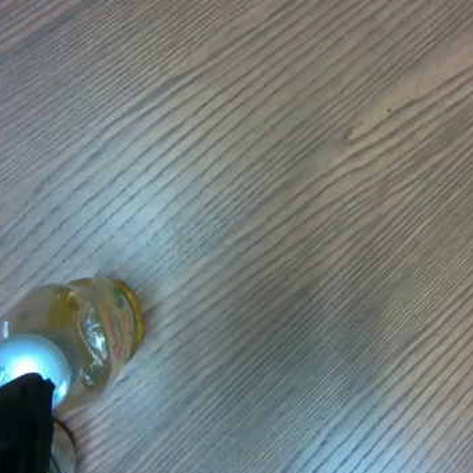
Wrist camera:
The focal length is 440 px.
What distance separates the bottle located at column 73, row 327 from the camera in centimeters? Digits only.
18.8
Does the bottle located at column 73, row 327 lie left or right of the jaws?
left
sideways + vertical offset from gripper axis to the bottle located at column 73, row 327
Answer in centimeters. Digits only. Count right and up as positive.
(-9.1, -4.2)
